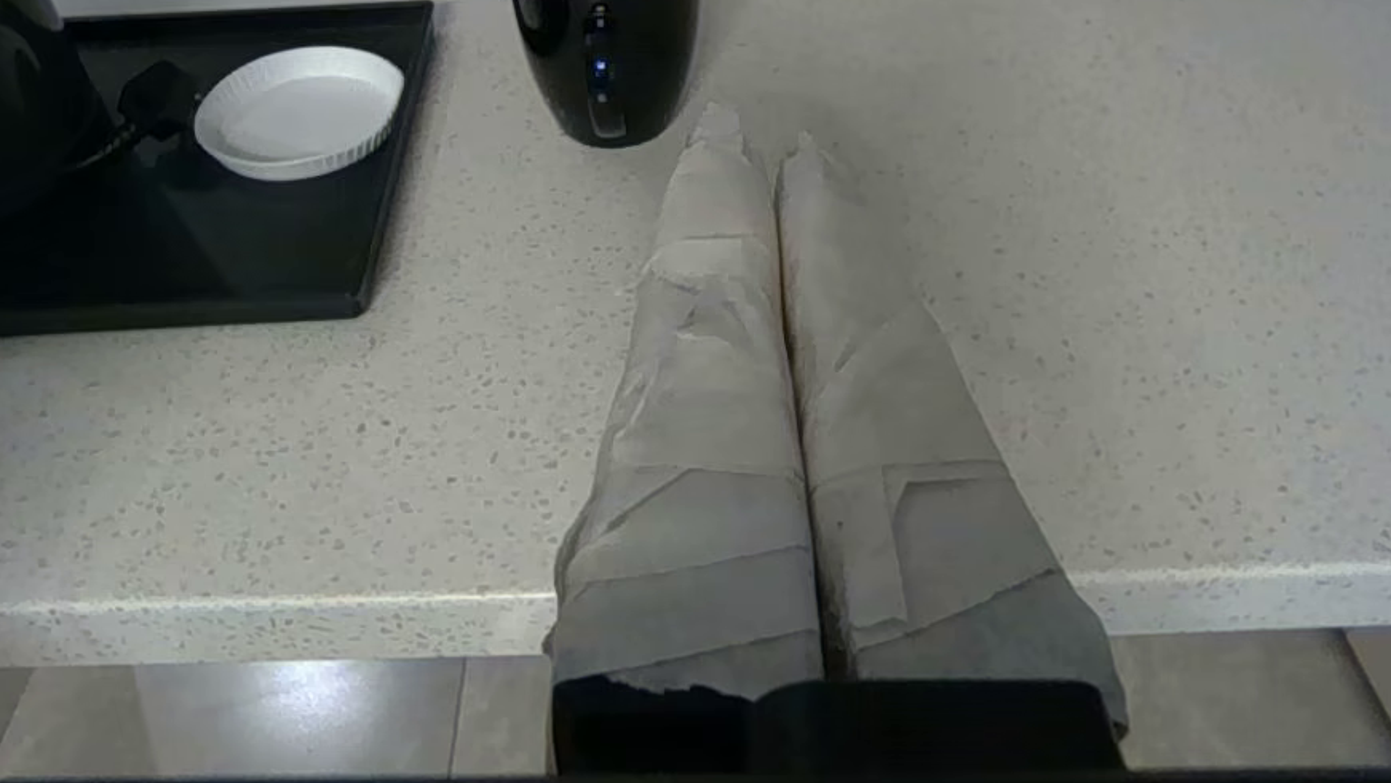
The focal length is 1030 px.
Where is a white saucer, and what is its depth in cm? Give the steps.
Position in the image: (297, 114)
Edge pixels: (195, 137), (399, 91)
Apparent size = √((399 - 195)² + (137 - 91)²) = 209 px
Actual size ≈ 9.9 cm
Distance = focal length · actual size / apparent size = 1030 · 9.9 / 209 = 48.8 cm
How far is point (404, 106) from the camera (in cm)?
50.9
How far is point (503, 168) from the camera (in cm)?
48.9
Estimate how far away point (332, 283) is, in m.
0.429
